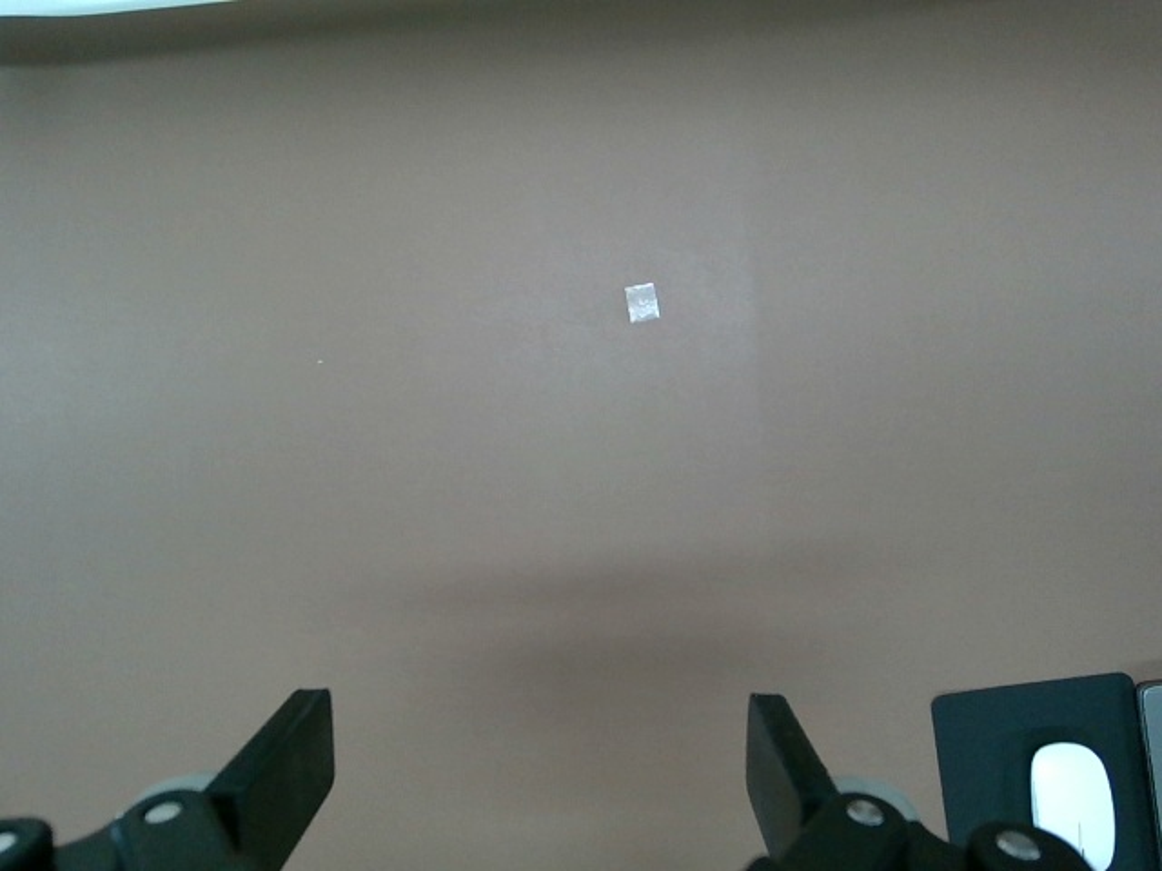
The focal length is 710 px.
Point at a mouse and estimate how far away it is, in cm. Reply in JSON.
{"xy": [1070, 810], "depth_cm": 56.7}
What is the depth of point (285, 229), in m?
0.597
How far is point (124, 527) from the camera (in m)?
0.619
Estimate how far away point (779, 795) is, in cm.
12.2
